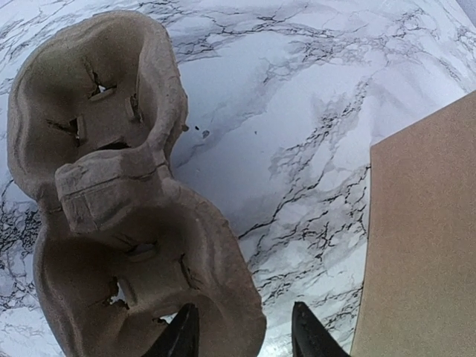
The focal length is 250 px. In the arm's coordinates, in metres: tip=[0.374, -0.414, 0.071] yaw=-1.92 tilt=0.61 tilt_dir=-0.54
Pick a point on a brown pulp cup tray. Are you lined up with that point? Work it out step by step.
Brown pulp cup tray: pixel (111, 201)
Spot straight below the gripper: (243, 310)
Gap right in the picture ≈ -0.056 m
Gap up in the picture ≈ 0.047 m
Picture right, in the arm's axes = (cos(yaw), sin(yaw)) = (cos(-1.92), sin(-1.92)) = (-0.342, -0.940)
Picture up, in the arm's axes = (-sin(yaw), cos(yaw)) = (0.940, -0.342)
Move = gap right · picture right + gap up · picture up = -0.056 · (-0.342, -0.940) + 0.047 · (0.940, -0.342) = (0.063, 0.037) m
New position = tip + move = (0.374, -0.414) + (0.063, 0.037) = (0.437, -0.377) m
Distance to move = √(0.063² + 0.037²) = 0.073 m
Lined up (within 0.02 m)? 0.073 ≥ 0.02, so no
